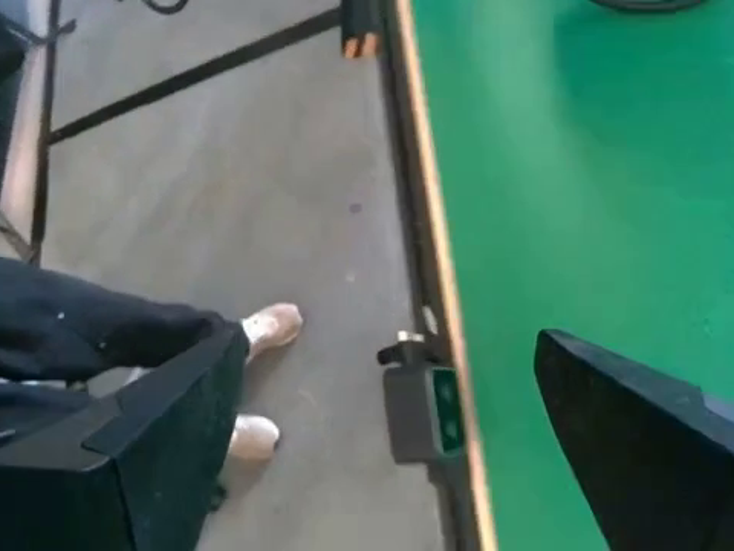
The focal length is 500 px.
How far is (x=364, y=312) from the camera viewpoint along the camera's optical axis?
1.222 metres

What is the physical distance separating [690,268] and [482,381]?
119 millimetres

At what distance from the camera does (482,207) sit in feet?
0.980

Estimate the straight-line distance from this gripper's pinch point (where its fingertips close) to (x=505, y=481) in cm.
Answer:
19.0

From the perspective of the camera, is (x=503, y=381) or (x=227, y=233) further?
(x=227, y=233)

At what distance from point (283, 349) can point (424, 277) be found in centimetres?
104.0

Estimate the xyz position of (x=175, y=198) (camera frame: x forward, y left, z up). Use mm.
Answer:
(1576, 614, 247)

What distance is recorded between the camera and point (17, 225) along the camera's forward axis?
1.911m

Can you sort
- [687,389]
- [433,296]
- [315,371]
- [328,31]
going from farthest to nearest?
[328,31] → [315,371] → [433,296] → [687,389]

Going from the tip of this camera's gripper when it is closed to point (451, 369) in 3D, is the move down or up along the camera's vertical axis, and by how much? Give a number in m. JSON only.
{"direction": "down", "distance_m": 0.032}

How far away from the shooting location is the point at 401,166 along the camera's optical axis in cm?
32.7

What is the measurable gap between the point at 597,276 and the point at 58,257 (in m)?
1.955

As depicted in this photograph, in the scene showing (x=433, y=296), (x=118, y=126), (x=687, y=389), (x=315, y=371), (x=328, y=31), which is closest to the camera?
(x=687, y=389)

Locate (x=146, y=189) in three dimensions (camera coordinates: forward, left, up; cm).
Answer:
(164.6, 74.1, 29.0)

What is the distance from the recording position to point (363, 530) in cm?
111.1

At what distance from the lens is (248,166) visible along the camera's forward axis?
57.98 inches

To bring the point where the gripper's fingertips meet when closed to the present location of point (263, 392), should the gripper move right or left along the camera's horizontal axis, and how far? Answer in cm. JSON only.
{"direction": "left", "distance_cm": 27.8}

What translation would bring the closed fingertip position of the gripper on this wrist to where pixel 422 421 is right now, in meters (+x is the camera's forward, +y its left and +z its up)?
(0.125, -0.018, -0.050)

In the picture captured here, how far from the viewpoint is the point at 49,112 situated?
1984mm

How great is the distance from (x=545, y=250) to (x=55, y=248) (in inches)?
76.95

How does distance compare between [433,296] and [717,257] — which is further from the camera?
[433,296]

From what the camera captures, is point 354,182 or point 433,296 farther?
point 354,182

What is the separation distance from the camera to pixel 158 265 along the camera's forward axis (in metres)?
1.550

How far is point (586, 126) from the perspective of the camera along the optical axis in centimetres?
28.4

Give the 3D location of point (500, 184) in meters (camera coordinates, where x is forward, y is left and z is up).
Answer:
(0.297, -0.079, 0.054)

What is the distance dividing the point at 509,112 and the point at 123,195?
1.675m

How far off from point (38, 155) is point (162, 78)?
676 millimetres
